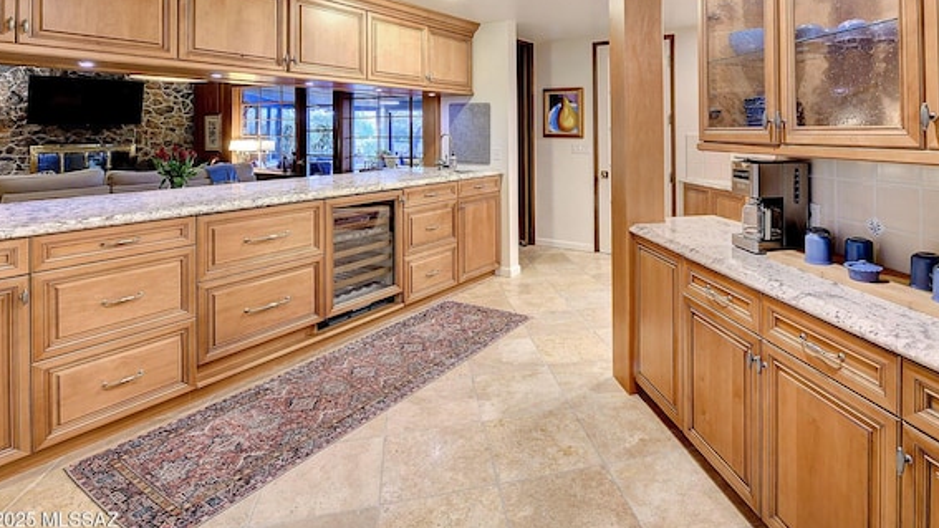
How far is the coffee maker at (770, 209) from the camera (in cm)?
201.0
